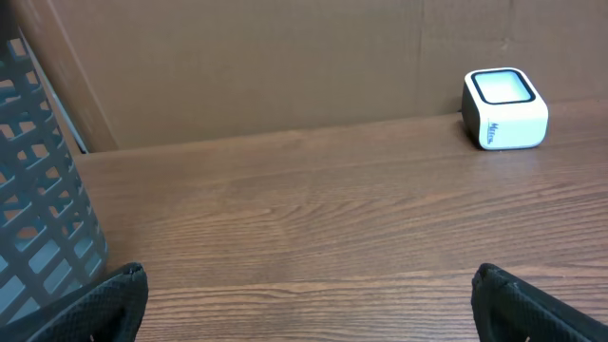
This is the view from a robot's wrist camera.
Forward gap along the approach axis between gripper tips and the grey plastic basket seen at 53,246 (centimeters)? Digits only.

11.5

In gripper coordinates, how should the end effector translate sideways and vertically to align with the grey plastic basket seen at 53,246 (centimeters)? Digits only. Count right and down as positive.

-19.5, 8.3

